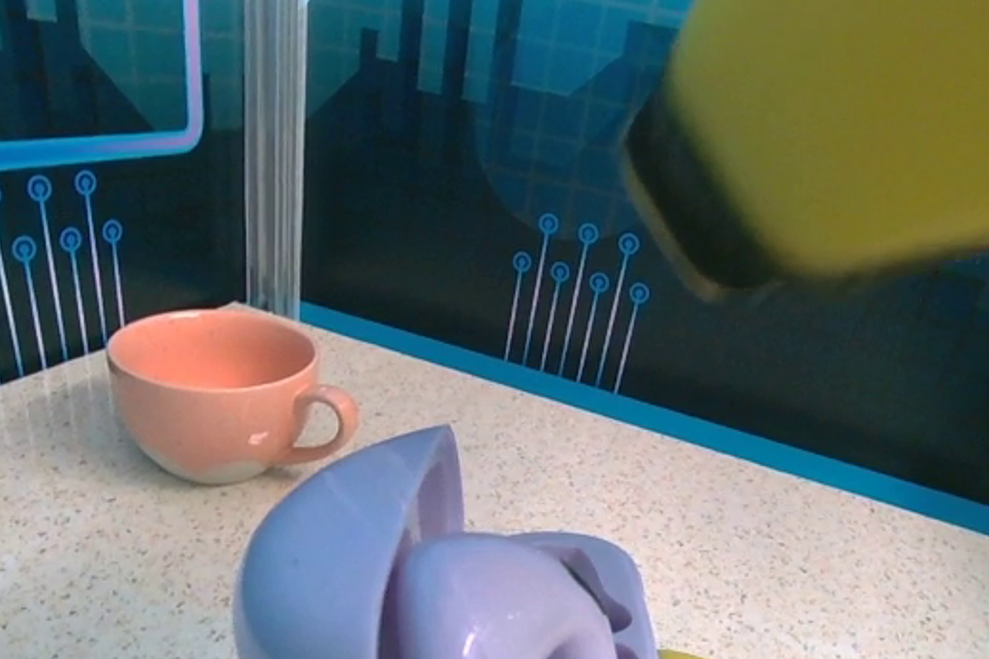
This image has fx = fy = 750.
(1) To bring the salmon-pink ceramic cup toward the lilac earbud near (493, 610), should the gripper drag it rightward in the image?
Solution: Yes
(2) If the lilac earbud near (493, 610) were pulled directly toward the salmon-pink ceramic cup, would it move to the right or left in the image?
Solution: Left
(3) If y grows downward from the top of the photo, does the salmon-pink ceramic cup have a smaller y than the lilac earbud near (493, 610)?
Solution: Yes
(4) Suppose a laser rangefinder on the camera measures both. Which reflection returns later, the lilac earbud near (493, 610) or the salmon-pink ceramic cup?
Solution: The salmon-pink ceramic cup
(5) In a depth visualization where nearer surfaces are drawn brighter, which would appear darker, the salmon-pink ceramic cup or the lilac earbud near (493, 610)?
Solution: The salmon-pink ceramic cup
